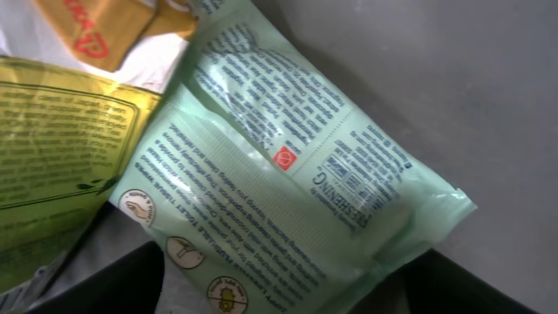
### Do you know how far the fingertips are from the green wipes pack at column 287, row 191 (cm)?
The green wipes pack at column 287, row 191 is 2.8cm away.

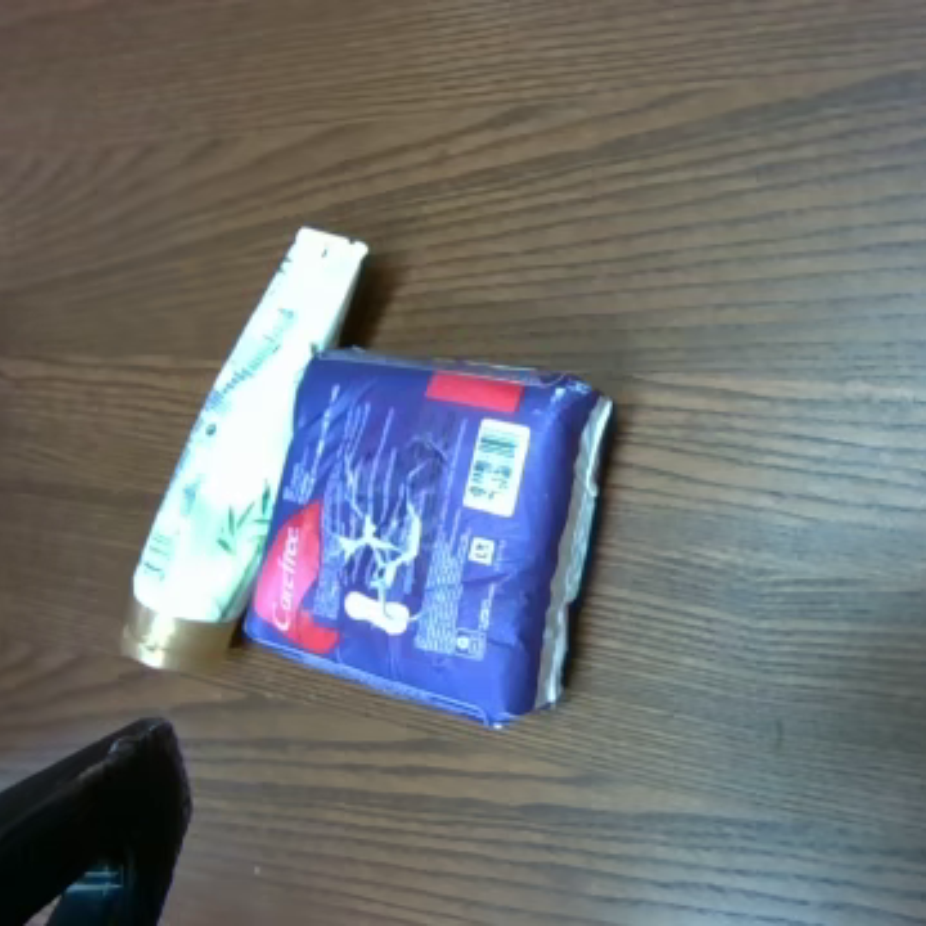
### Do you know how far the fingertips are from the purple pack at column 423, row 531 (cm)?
The purple pack at column 423, row 531 is 22.0cm away.

